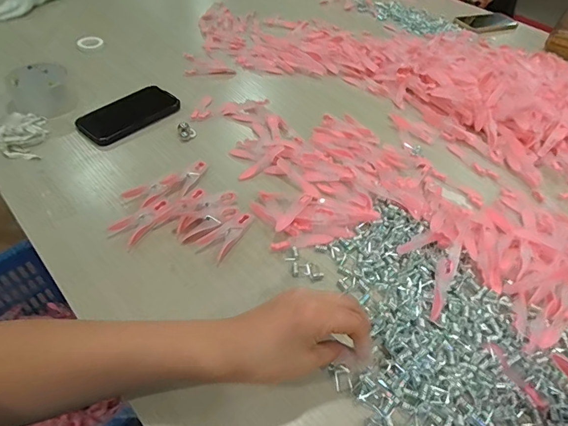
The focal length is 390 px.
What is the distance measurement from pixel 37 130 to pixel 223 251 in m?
0.318

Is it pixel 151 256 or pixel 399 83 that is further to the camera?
pixel 399 83

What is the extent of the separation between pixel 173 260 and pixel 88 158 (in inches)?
8.00

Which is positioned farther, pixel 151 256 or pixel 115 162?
pixel 115 162

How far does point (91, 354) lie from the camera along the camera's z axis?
28.2cm

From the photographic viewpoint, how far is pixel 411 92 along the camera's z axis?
27.23 inches

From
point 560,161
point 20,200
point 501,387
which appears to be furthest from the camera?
point 560,161

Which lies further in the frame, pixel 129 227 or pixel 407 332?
pixel 129 227

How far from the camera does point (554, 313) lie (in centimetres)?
40.6

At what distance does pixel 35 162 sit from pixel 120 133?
0.368 feet

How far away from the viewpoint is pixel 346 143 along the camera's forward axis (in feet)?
1.887

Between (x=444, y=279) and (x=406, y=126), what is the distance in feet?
0.991

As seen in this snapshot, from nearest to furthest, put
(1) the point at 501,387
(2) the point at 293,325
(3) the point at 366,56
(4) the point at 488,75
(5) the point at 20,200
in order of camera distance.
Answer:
1. (2) the point at 293,325
2. (1) the point at 501,387
3. (5) the point at 20,200
4. (4) the point at 488,75
5. (3) the point at 366,56

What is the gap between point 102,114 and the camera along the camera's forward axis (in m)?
0.556

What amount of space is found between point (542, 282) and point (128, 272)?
0.446 m

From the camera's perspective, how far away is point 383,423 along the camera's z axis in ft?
1.079

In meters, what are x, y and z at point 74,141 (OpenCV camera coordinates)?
(-0.278, -0.095, 0.507)

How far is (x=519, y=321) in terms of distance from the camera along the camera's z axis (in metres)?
0.388

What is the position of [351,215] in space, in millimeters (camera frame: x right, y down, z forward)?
(82, 3, 474)

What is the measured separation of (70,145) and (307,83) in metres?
0.406

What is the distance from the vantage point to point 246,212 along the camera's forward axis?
0.470 m

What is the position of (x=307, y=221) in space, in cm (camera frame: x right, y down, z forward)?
(2.8, 1.0, 46.3)

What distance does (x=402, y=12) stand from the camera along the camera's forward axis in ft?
3.140
